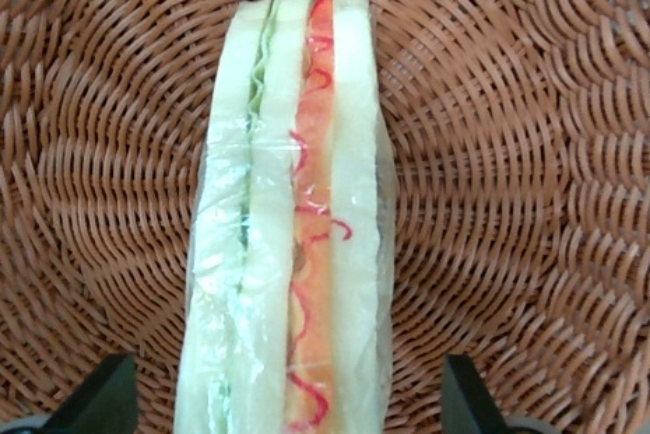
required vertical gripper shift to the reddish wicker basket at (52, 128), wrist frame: Up: 2.6 in.
